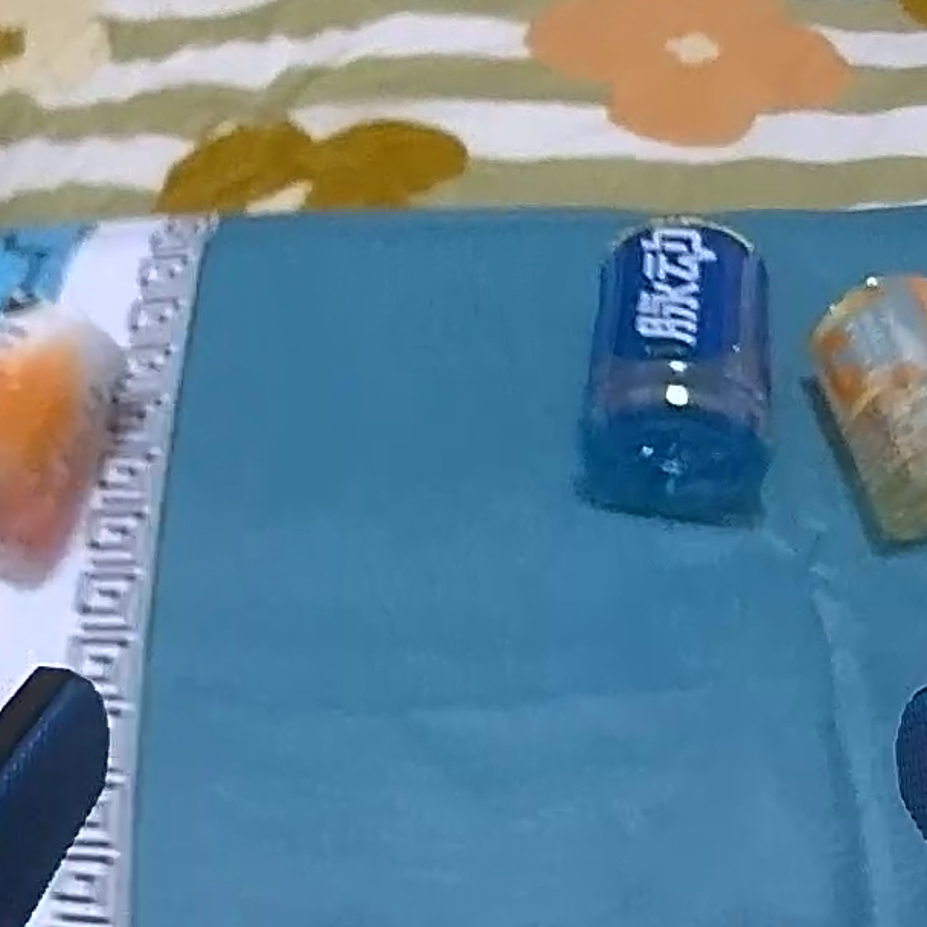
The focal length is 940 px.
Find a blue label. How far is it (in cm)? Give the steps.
Position in the image: (679, 272)
Edge pixels: (608, 284), (739, 299)
Size in pixels = √((739 - 608)² + (299 - 284)²) = 132 px
Actual size ≈ 4.4 cm
Depth = focal length · actual size / size in pixels = 940 · 4.4 / 132 = 31.3 cm
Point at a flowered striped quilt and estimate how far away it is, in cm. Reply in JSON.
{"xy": [458, 17], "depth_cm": 80.9}
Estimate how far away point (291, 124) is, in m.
0.733
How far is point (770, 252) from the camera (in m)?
0.399
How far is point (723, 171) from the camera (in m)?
0.705
